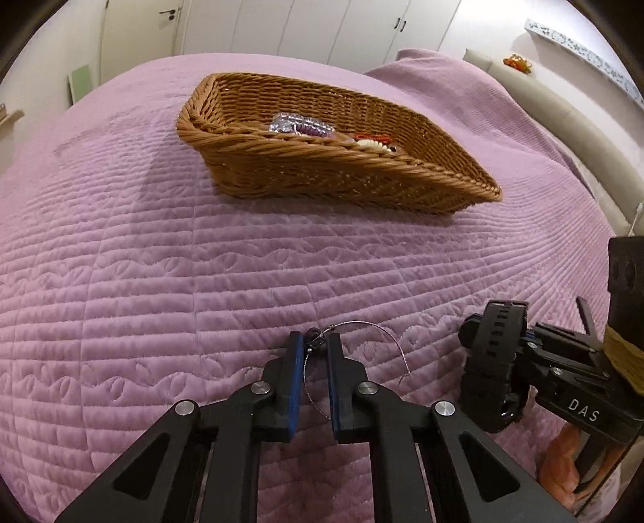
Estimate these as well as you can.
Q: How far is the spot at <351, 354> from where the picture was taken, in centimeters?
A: 12.0 cm.
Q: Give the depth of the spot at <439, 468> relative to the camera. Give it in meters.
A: 0.048 m.
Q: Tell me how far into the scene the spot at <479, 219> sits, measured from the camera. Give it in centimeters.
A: 27.0 cm.
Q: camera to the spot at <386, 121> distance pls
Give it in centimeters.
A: 27.0 cm.
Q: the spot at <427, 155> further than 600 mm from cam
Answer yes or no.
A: No.
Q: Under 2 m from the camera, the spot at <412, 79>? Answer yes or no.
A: Yes.
